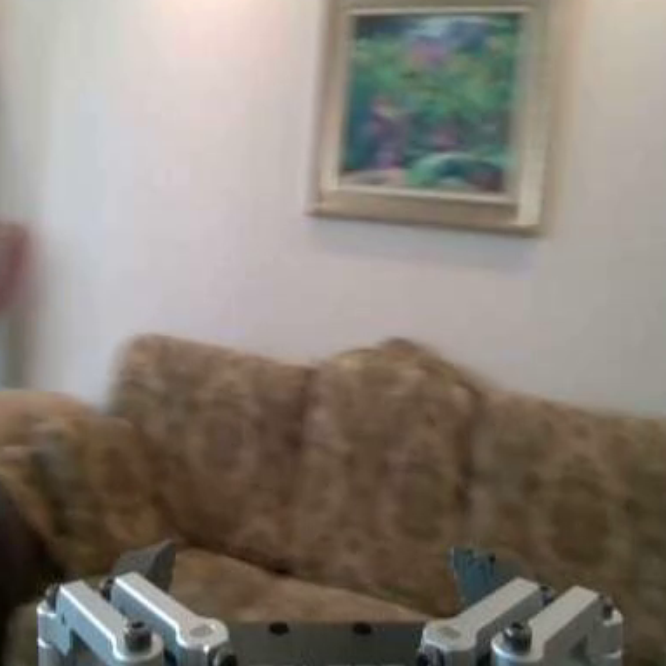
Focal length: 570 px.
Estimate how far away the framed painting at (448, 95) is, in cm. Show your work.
Actual span ~ 79.1 cm
Edges: (324, 86), (550, 104)
Apparent span = sqrt((550 - 324)**2 + (104 - 86)**2) = 227 px
Distance = focal length * actual span / apparent span = 570 * 79.1 / 227 = 198.6 cm
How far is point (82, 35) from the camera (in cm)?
250.9
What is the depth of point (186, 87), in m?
2.35
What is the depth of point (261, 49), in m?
2.25
